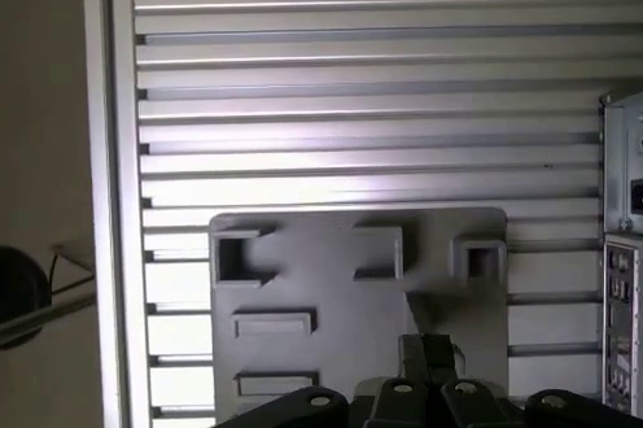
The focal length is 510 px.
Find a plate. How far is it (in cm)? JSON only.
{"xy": [319, 274], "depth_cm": 37.1}
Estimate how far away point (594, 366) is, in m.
0.39
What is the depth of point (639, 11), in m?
0.37
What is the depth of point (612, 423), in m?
0.10
